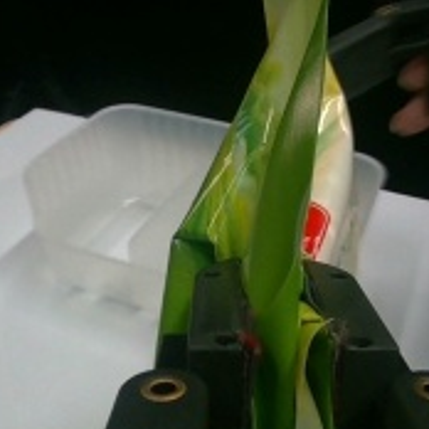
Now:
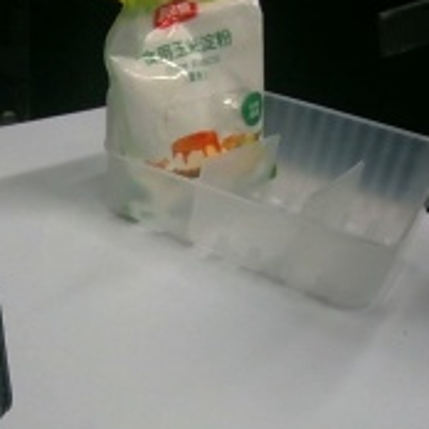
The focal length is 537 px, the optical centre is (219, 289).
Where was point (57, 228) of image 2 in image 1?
[10, 316]
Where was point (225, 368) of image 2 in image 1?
out of view
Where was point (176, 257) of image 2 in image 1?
[128, 327]
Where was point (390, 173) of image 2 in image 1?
hidden
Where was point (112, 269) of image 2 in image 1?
[69, 361]
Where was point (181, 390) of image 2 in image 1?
out of view
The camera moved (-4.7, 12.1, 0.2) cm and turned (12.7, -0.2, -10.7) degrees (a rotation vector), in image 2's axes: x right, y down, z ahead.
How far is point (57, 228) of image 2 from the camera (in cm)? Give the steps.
In image 1: (10, 316)
Lens distortion: small
With the camera's turn undone = (10, 316) rotated by (-12.7, 0.2, 10.7) degrees = (-6, 397)
Disparity in y = 397 - 228 = 169 px
Pixels from centre = 397 - 289 = 108 px
Depth = (focal length · move down - pixels from centre · move ahead) / disparity = (537 · 12.1 - 108 · 0.2) / 169 = (6497.7 - 21.6) / 169 = 6476.1 / 169 = 38.3 cm
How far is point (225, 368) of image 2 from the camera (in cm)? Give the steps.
In image 1: out of view, so can't triangulate
Estimated depth ≈ 28.0 cm
